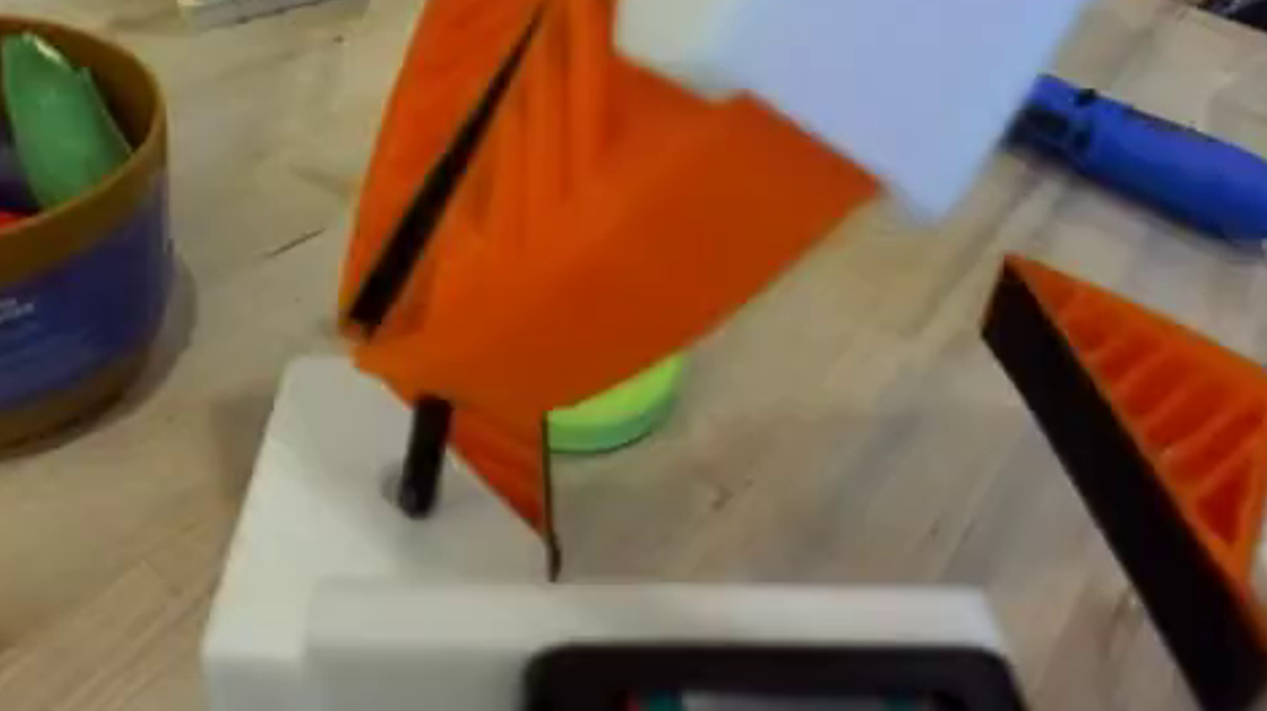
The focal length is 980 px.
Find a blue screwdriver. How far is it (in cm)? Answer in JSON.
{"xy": [1177, 170], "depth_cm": 52.1}
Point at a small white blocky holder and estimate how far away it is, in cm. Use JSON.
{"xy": [216, 4], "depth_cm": 57.9}
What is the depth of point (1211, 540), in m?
0.089
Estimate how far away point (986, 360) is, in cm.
42.9
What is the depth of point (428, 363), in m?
0.120
